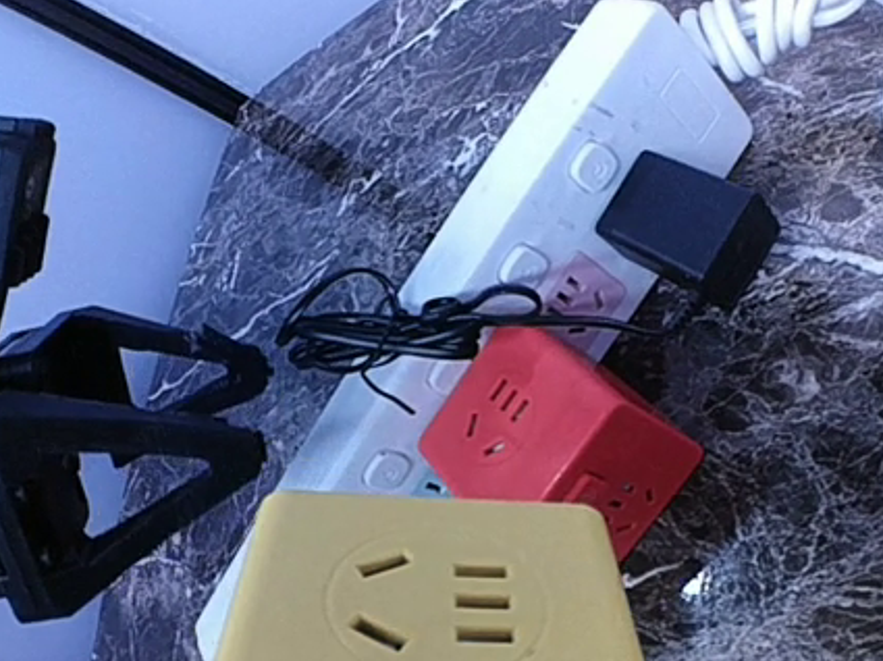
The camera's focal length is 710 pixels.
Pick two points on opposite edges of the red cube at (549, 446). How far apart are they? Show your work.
Real span ≈ 8.0 cm
Endpoints: (460, 383), (655, 521)
Span in the image = √((655 − 460)² + (521 − 383)²) = 239 px
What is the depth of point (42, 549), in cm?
18.2
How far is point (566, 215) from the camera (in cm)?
22.5
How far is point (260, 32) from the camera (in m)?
0.651
